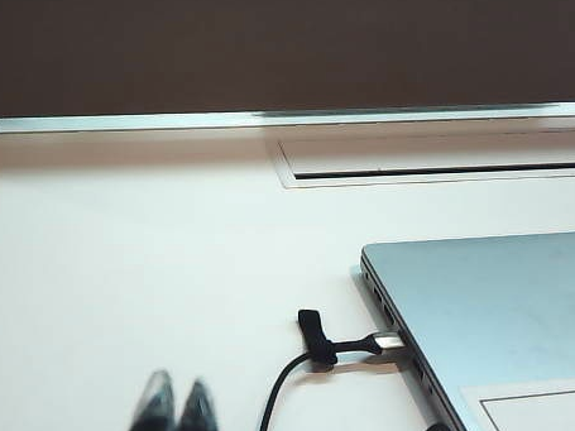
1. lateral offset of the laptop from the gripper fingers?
It's 0.17 metres to the right.
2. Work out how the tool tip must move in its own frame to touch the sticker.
Head 0.16 metres to the right, 0.15 metres down and 0.11 metres forward.
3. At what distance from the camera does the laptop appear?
0.34 metres from the camera.
